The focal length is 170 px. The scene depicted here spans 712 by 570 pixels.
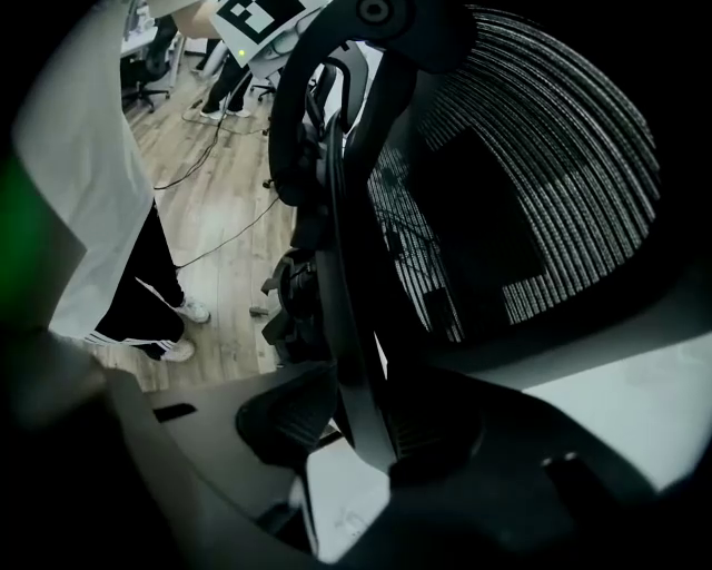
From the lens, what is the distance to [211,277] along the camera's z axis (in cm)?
78.4

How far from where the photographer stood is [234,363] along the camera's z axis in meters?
0.73

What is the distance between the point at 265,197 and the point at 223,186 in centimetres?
33.4

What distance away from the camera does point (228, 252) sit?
879 mm

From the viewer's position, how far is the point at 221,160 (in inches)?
37.68

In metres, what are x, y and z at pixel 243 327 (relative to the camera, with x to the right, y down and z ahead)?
(-0.645, 0.251, 0.824)

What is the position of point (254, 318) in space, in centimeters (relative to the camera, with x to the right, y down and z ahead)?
(-60.1, 20.7, 87.5)

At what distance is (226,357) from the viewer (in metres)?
0.72

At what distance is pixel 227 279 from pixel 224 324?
0.26 meters

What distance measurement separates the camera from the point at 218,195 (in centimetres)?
90.2

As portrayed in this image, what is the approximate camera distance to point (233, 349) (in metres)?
0.75

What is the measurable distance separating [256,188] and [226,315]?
97.5 centimetres

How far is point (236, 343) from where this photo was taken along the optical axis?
77.4 centimetres

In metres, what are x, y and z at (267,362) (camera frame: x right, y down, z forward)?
(-0.516, 0.453, 0.843)

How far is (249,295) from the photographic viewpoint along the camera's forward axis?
0.90m
